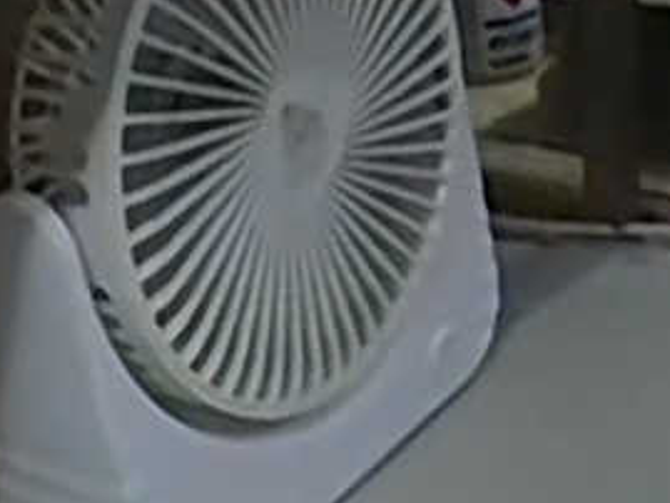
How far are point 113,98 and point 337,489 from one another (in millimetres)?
161

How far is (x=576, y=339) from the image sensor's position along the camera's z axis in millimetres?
647

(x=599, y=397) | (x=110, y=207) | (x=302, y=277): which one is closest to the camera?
(x=110, y=207)

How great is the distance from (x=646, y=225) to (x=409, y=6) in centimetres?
21.5

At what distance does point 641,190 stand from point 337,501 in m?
0.272

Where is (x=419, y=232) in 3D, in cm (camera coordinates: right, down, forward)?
(2.8, -0.6, 59.0)

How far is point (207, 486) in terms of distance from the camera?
0.521 m

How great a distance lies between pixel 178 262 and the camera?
49.1 cm

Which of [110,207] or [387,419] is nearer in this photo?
[110,207]

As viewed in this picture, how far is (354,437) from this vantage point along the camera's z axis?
0.570 m

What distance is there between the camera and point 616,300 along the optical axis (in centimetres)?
68.0

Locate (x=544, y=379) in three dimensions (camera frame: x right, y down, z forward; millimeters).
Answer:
(72, 44, 623)

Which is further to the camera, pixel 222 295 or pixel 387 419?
pixel 387 419

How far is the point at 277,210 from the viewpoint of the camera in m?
0.528

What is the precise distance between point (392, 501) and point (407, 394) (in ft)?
0.145

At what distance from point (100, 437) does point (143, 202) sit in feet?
0.226

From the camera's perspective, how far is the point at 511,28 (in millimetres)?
930

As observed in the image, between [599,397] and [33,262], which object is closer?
[33,262]

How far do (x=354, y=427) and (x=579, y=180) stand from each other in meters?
0.244

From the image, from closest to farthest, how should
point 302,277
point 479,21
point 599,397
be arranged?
1. point 302,277
2. point 599,397
3. point 479,21

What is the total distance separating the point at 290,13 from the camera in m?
0.523

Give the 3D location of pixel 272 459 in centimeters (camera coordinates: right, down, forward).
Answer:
(-1.8, 6.2, 54.1)

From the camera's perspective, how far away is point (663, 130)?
820mm
